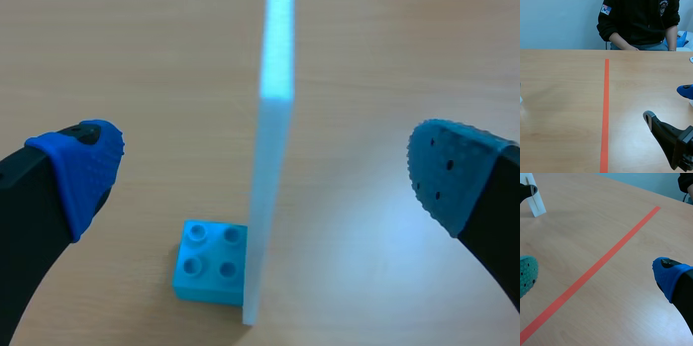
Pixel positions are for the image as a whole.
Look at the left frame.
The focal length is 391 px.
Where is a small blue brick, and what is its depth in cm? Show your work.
Location: (211, 264)
Edge pixels: (206, 301), (216, 223)
Size in the image = √((216 - 206)² + (301 - 223)²) = 79 px
Physical size ≈ 3.5 cm
Distance from the camera = focal length × physical size / size in the image = 391 × 3.5 / 79 = 17.3 cm
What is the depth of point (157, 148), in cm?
23.5
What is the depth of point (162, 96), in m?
0.263
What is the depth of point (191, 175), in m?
0.223
